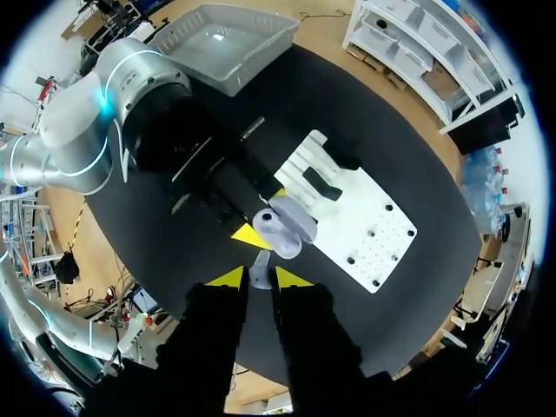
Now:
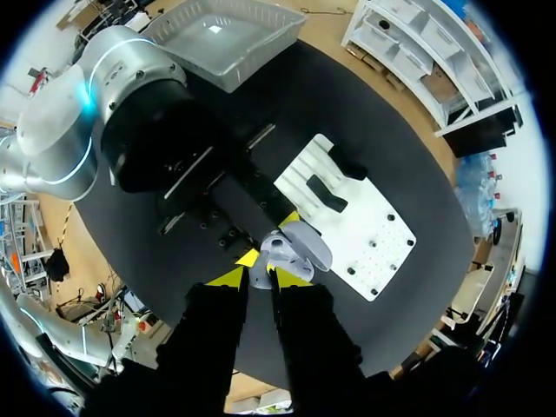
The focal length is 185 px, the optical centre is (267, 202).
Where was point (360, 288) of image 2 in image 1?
[362, 279]
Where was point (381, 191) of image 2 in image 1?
[378, 182]
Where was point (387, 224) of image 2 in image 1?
[386, 214]
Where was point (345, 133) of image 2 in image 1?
[340, 128]
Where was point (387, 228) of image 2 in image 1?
[385, 218]
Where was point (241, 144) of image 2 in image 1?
[236, 135]
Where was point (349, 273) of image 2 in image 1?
[349, 262]
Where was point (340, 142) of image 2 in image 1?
[335, 137]
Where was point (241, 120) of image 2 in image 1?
[243, 120]
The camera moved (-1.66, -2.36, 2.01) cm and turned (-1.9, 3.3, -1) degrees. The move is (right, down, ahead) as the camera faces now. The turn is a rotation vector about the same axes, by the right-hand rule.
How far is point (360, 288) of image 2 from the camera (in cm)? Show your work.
Same point in image 1: (362, 279)
Lens distortion: too large to triangulate
Depth by eye ≈ 28.1 cm
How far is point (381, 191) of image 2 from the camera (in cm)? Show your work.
Same point in image 1: (378, 182)
Lens distortion: too large to triangulate
Depth by eye ≈ 28.6 cm
